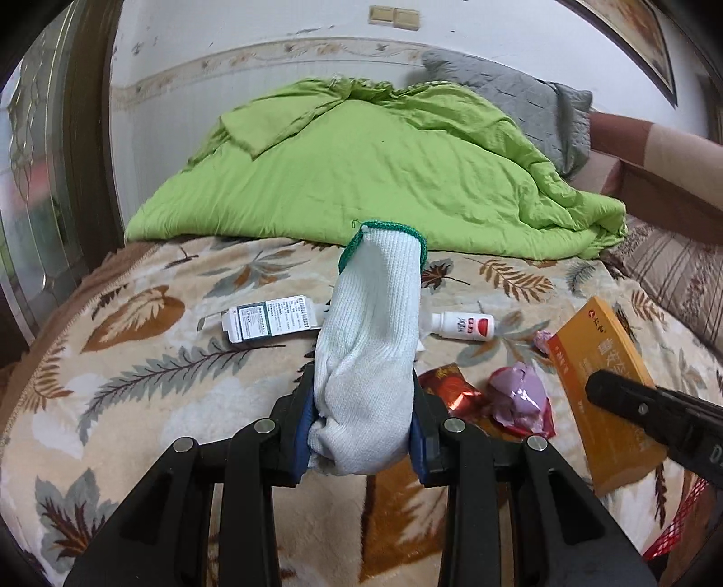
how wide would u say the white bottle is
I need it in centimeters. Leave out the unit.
2.9
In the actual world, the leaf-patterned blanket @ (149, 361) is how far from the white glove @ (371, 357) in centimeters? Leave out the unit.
27.1
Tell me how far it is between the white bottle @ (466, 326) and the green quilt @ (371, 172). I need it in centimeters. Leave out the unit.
39.3
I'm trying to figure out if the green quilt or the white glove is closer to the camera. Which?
white glove
